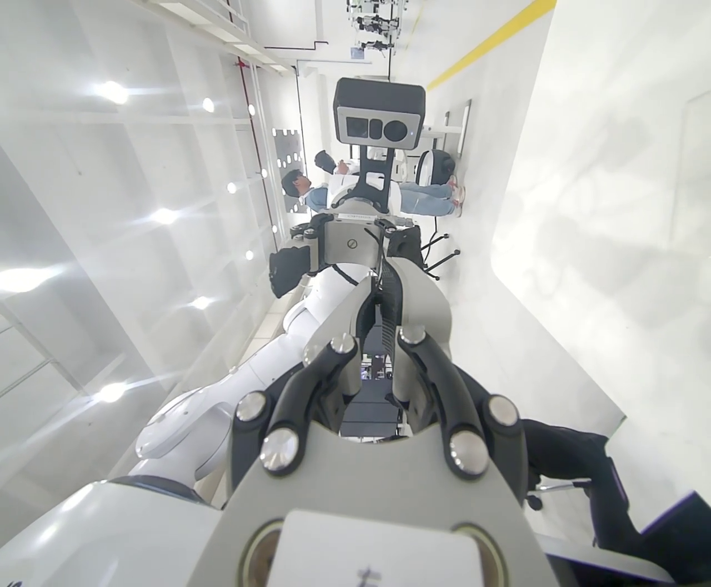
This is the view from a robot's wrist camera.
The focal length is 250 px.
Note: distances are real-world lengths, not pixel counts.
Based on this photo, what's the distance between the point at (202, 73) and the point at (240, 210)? About 249 cm.
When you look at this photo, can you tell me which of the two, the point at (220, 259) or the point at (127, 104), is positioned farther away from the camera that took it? The point at (220, 259).
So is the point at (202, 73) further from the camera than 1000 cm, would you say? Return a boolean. False
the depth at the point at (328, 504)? About 5 cm.
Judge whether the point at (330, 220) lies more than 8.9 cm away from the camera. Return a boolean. True
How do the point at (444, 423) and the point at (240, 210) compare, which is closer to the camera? The point at (444, 423).
